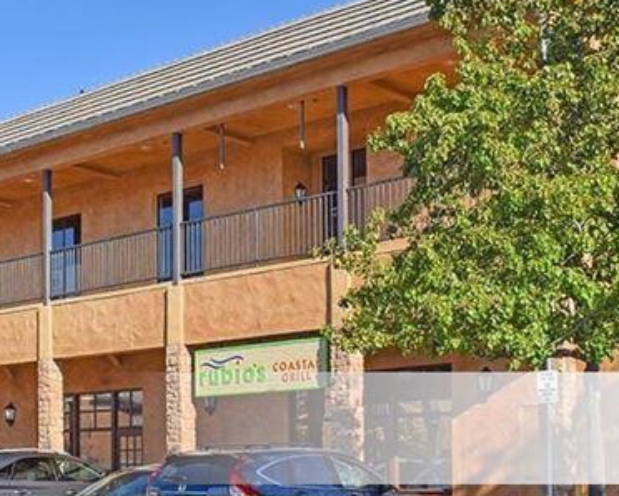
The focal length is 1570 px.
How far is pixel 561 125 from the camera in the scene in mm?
15771

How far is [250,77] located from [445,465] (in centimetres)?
684

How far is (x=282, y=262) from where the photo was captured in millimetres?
25145

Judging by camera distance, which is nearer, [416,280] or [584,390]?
[416,280]

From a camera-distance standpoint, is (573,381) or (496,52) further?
(573,381)

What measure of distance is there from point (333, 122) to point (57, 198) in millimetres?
9169

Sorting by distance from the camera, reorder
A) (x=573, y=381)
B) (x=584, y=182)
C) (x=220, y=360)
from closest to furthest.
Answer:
(x=584, y=182)
(x=573, y=381)
(x=220, y=360)

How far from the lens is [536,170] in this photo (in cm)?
1541

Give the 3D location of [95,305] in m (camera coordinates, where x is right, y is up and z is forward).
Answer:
(-3.96, -1.06, 29.03)

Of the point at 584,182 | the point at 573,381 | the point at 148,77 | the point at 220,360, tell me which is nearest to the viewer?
the point at 584,182

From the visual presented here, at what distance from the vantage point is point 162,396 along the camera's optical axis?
30.4 metres

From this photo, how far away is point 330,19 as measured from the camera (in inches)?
1126

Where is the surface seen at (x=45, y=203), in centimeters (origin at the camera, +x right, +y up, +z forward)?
(-508, 85, 3006)

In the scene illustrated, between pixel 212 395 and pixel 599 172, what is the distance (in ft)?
40.2

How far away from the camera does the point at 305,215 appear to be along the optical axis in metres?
27.0

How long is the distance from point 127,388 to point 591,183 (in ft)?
58.6

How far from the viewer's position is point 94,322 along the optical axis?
95.3ft

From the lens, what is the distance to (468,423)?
2306 centimetres

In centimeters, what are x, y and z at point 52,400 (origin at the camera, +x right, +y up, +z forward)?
(-490, -290, 2990)

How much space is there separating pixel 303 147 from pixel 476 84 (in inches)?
443

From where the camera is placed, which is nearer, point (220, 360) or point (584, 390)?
point (584, 390)

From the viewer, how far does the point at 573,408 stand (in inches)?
843

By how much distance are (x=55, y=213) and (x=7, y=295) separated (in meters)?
2.07
